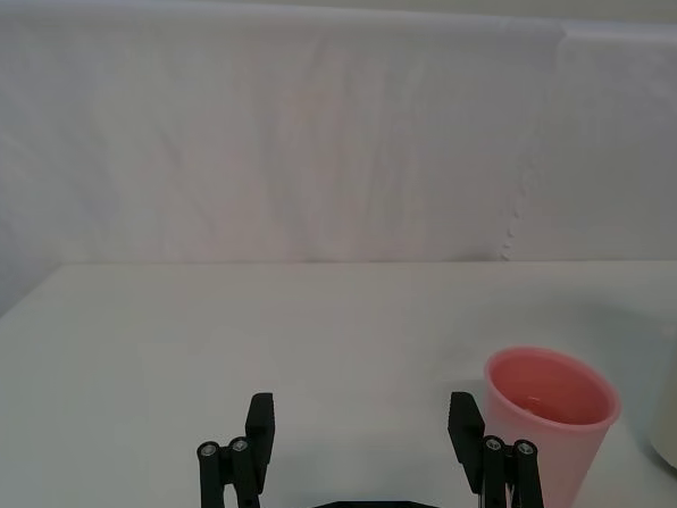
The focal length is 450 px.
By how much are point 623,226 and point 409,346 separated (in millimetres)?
403

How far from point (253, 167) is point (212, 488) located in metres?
0.46

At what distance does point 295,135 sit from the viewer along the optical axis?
53.8 centimetres

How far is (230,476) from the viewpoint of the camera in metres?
0.14

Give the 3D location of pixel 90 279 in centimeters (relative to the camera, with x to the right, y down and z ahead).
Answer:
(-30.6, 3.1, 55.1)

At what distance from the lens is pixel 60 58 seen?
0.48 metres

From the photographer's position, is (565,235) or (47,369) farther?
(565,235)

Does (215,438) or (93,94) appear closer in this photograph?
(215,438)

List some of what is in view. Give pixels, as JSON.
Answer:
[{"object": "cup lid", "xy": [548, 416]}]

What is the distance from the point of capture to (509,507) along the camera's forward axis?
5.17 inches

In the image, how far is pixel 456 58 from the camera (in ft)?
1.68

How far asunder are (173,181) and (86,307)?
0.17 metres

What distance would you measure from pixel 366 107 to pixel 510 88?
174 mm

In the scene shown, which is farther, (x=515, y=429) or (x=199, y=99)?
(x=199, y=99)

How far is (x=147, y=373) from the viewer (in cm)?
39.9

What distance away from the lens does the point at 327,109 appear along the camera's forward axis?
0.53m

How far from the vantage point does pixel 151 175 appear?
543 millimetres

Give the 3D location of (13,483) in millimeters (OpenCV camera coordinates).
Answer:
(-216, 152, 296)
